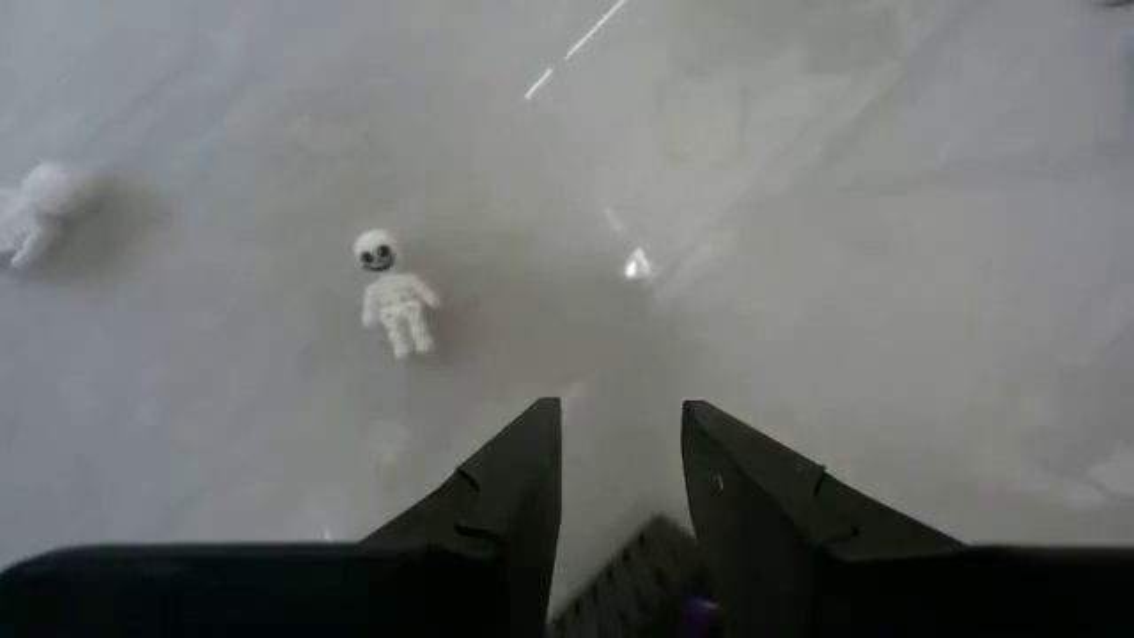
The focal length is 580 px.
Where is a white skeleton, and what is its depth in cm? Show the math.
Location: (394, 302)
Endpoints: (353, 246), (432, 351)
Size in pixels = √((432 − 353)² + (351 − 246)²) = 131 px
Physical size ≈ 3.4 cm
Distance from the camera = focal length × physical size ÷ size in pixels = 580 × 3.4 ÷ 131 = 15.1 cm
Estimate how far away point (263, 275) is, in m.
0.156
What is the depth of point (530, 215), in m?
0.166
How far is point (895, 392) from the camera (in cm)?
19.4
